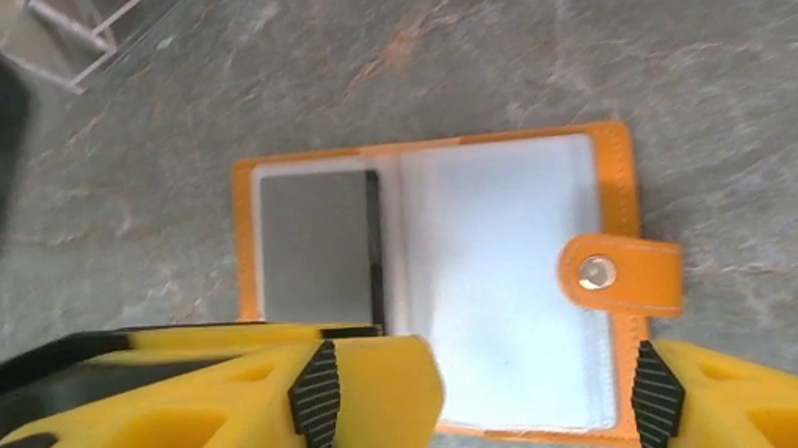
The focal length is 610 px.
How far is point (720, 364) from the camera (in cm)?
8.0
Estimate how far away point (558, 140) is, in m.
0.204
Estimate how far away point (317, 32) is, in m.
0.246
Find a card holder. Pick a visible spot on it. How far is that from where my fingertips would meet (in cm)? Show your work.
Where the fingertips would meet: pixel (485, 367), depth ~ 9.3 cm
Card holder: pixel (482, 279), depth ~ 20.8 cm
Forward = object depth - fingertip depth = 20.8 - 9.3 = 11.5 cm
Right of the fingertips ~ -0.1 cm
Down from the fingertips ~ 1.3 cm
Distance = sqrt(forward**2 + right**2 + down**2) = sqrt(11.5**2 + (-0.1)**2 + 1.3**2) = 11.6 cm
